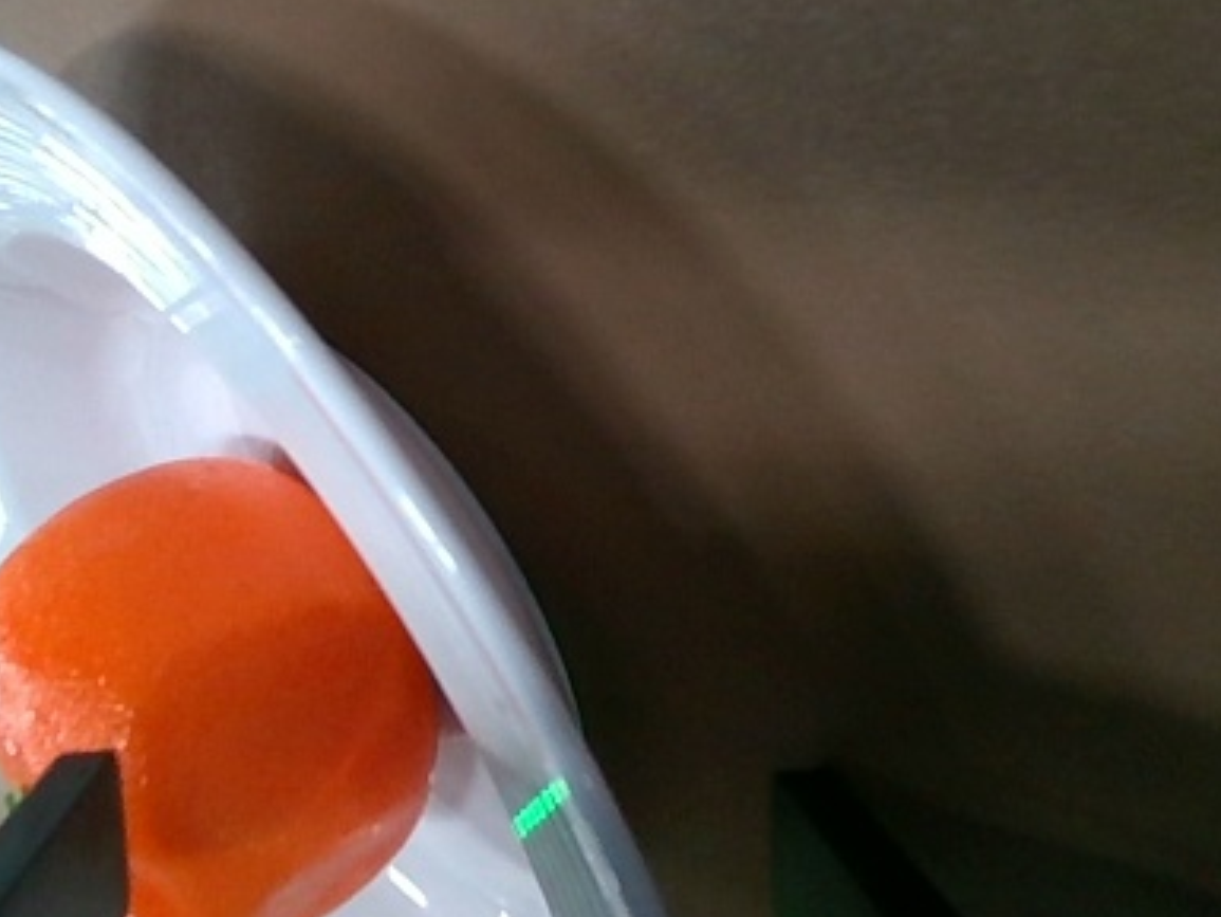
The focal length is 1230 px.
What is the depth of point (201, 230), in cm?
12.7
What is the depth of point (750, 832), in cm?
16.0
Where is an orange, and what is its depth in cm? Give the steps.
Location: (195, 626)
Edges: (71, 504), (343, 898)
Apparent size = √((343 - 71)² + (898 - 504)²) = 479 px
Physical size ≈ 6.9 cm
Distance from the camera = focal length · physical size / apparent size = 1230 · 6.9 / 479 = 17.7 cm
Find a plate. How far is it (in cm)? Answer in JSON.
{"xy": [74, 325], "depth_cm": 21.5}
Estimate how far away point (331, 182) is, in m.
0.17
